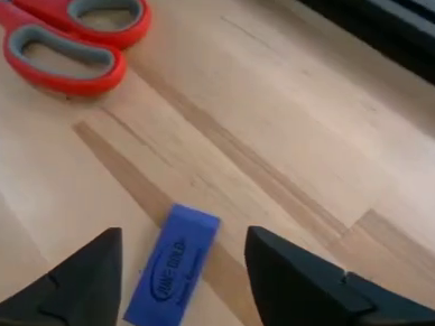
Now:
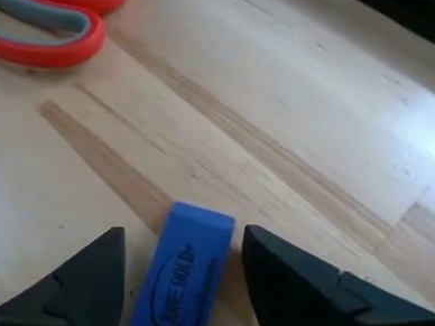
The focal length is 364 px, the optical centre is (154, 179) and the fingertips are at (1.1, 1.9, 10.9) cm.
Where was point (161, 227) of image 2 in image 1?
[163, 223]
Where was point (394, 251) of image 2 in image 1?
[345, 247]
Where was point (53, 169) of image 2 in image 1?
[84, 175]
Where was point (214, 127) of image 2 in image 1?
[212, 145]
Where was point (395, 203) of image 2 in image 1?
[353, 209]
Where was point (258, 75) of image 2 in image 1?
[252, 101]
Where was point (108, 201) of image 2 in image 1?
[123, 202]
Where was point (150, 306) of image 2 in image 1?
[150, 281]
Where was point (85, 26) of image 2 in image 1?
[111, 62]
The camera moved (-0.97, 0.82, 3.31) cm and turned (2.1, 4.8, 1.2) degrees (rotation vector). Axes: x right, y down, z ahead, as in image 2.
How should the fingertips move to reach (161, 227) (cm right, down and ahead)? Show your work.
Same point in image 1: (163, 223)
Lens distortion: small
Without the rotation = (163, 223) rotated by (-2.1, -4.8, -1.2) degrees = (134, 237)
Disparity in x = 134 - 161 = -27 px
Pixels from centre = 134 - 154 = -20 px
Depth = (focal length * move right - pixels from centre * move ahead) / disparity = (364 * (-0.97) - (-20) * 3.31) / (-27) = (-353.08 - (-66.2)) / (-27) = -286.88 / (-27) = 10.6 cm
Right of the camera = (x - centre x) * depth / focal length = (161 - 154) * 10.6 / 364 = 0.2 cm
Down from the camera = (y - centre y) * depth / focal length = (227 - 179) * 10.6 / 364 = 1.4 cm
Offset = (right, down, depth) - fingertips = (0.2, 1.4, 10.6) - (1.1, 1.9, 10.9) = (-0.9, -0.5, -0.3) cm
Would the fingertips close on that exact spot? yes
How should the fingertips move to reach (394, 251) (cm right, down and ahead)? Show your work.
Same point in image 1: (345, 247)
Lens distortion: small
Without the rotation = (345, 247) rotated by (-2.1, -4.8, -1.2) degrees = (310, 254)
Disparity in x = 310 - 394 = -84 px
Pixels from centre = 310 - 154 = 156 px
Depth = (focal length * move right - pixels from centre * move ahead) / disparity = (364 * (-0.97) - 156 * 3.31) / (-84) = (-353.08 - 516.36) / (-84) = -869.44 / (-84) = 10.4 cm
Right of the camera = (x - centre x) * depth / focal length = (394 - 154) * 10.4 / 364 = 6.9 cm
Down from the camera = (y - centre y) * depth / focal length = (251 - 179) * 10.4 / 364 = 2.1 cm
Offset = (right, down, depth) - fingertips = (6.9, 2.1, 10.4) - (1.1, 1.9, 10.9) = (5.8, 0.2, -0.5) cm
Would the fingertips close on that exact spot? no
